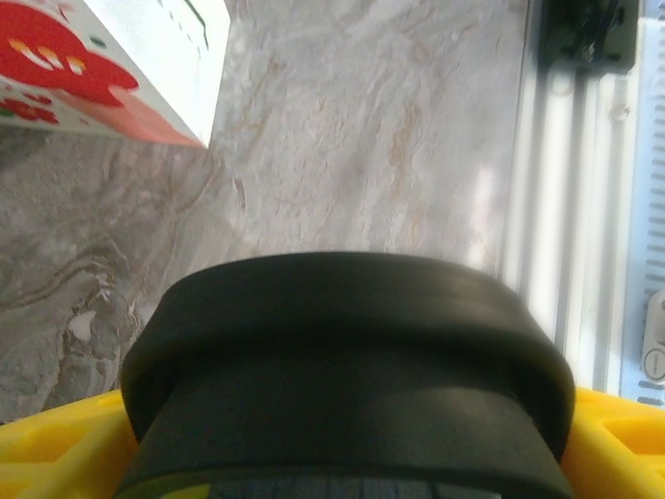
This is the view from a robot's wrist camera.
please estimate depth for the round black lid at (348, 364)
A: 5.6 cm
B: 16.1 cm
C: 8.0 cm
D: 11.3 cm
A
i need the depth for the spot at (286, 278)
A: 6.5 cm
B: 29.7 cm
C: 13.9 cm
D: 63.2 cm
A
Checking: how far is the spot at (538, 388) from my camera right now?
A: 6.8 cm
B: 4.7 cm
A
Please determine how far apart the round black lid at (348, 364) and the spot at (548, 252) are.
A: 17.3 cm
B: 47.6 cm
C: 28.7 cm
C
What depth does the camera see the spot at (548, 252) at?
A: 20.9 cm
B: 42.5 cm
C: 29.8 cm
C
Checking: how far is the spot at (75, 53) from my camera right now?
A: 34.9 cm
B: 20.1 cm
B
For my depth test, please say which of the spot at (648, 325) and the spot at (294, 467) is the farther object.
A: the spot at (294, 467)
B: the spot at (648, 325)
B
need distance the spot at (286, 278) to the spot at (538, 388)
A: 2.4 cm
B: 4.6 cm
B
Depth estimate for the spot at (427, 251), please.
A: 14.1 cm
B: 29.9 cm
B
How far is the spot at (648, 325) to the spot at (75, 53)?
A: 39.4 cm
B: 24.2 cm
A
